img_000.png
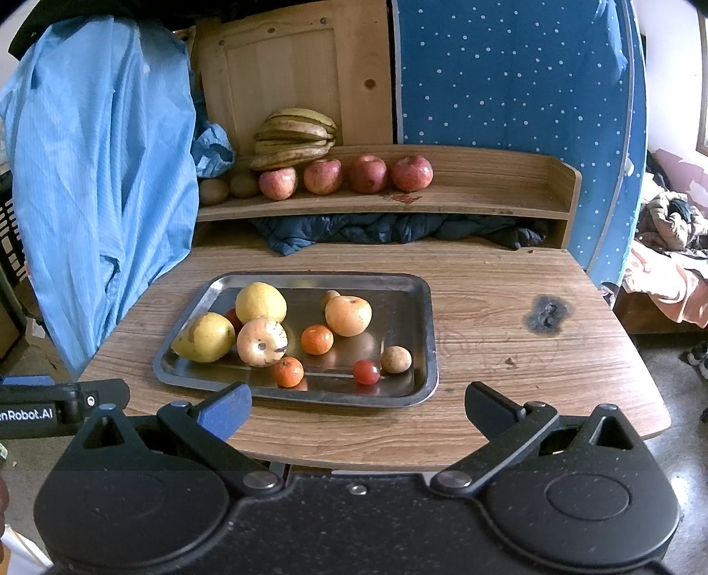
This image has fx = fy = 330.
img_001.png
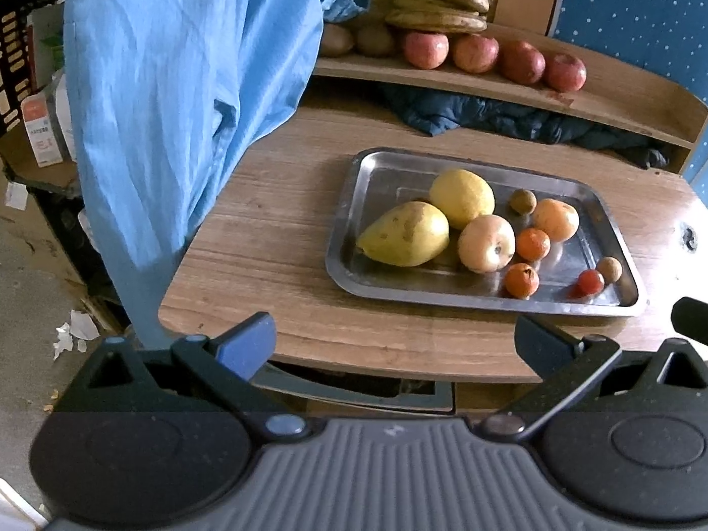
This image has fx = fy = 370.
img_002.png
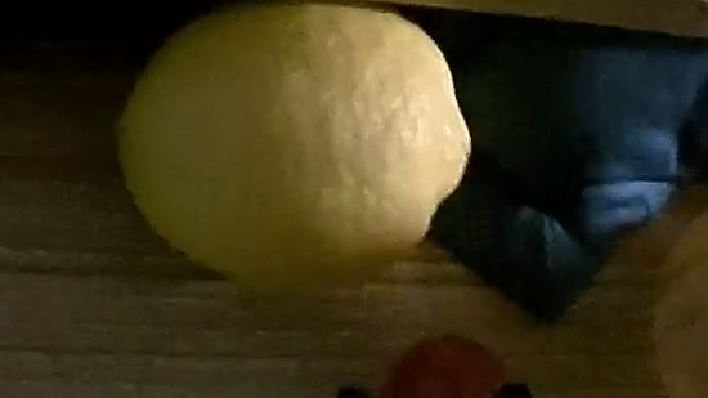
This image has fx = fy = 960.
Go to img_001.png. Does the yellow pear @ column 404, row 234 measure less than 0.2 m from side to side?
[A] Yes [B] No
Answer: [A] Yes
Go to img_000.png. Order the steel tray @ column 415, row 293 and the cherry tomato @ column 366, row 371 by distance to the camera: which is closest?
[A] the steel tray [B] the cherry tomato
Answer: [B] the cherry tomato
